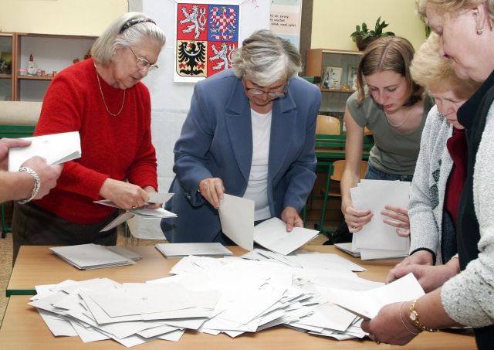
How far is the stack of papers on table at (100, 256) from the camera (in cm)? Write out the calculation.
Edge pixels: (50, 248), (139, 257)
Actual span ≈ 32.2 cm
Apparent span = √((139 - 50)² + (257 - 248)²) = 89 px
Focal length ≈ 570 px
Distance = focal length · actual span / apparent span = 570 · 32.2 / 89 = 206.2 cm
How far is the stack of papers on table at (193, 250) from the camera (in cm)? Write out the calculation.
Edge pixels: (157, 250), (228, 249)
Actual span ≈ 27.7 cm
Apparent span = √((228 - 157)² + (250 - 249)²) = 71 px
Distance = focal length · actual span / apparent span = 570 · 27.7 / 71 = 222.4 cm
